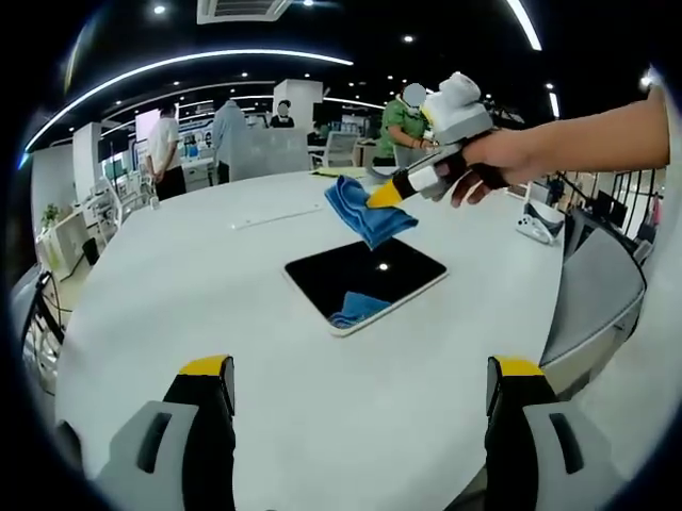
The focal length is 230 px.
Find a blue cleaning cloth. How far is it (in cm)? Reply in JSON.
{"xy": [379, 224], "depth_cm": 26.7}
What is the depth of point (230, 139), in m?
0.91
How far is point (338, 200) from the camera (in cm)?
27.5
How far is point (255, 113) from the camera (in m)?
4.86
